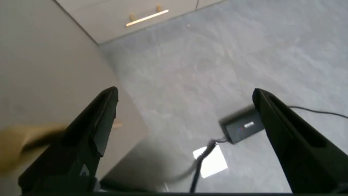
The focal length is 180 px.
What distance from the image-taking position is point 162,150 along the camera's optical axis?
2.423 feet

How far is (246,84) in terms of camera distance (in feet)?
2.56

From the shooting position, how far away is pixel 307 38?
82.2 centimetres

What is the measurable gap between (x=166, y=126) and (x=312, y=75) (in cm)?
69.1

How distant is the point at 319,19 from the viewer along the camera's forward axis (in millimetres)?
834

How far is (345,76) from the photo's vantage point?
81.3 cm

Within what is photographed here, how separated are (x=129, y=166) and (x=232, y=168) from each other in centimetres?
42.3

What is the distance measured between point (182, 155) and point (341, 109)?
2.431ft

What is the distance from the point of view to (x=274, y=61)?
2.642 ft

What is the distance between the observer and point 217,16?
2.707ft

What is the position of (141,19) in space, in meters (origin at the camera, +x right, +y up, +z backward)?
(-0.110, 0.268, -0.605)

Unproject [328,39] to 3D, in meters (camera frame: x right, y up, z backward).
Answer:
(0.714, 0.269, -0.825)

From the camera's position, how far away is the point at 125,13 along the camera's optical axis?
1.850ft

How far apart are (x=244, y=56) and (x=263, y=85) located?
5.89 inches

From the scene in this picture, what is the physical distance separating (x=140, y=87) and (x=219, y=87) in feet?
1.13

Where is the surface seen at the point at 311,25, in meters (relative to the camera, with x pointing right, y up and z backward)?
(0.640, 0.339, -0.829)

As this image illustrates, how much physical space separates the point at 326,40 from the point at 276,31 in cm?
23.6

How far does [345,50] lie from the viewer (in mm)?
823
